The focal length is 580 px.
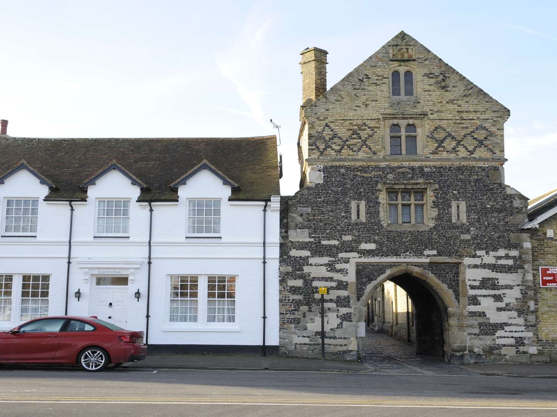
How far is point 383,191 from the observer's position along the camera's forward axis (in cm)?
2045

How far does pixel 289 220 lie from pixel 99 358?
8.25 m

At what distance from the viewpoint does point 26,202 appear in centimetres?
2031

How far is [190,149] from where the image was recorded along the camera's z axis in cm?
2334

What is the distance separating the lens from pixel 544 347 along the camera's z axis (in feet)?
65.0

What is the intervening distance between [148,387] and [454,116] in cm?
1451

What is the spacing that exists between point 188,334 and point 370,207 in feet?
25.0

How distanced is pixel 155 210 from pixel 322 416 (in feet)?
41.4

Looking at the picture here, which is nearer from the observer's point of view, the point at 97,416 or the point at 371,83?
the point at 97,416

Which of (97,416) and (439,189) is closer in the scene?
(97,416)

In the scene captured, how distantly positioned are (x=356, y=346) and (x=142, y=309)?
24.1 ft

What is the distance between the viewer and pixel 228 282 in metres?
20.0

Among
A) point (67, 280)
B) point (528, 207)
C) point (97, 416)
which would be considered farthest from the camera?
point (528, 207)

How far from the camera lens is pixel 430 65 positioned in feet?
69.9

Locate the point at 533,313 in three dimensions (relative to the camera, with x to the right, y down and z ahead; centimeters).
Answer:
(852, 353, 1990)

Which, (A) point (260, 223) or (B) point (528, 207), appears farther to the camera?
(B) point (528, 207)

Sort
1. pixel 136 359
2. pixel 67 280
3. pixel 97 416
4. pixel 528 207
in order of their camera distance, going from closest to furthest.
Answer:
pixel 97 416
pixel 136 359
pixel 67 280
pixel 528 207

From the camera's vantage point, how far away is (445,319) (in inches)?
801

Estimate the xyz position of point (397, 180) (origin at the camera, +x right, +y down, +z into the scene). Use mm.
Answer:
(4136, -978, 20465)

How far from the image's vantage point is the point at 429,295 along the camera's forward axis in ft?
75.4

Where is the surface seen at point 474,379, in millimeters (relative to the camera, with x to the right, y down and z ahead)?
(5148, 4509, 15569)

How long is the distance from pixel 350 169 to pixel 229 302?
20.6 feet

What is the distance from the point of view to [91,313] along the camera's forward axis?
64.1 feet
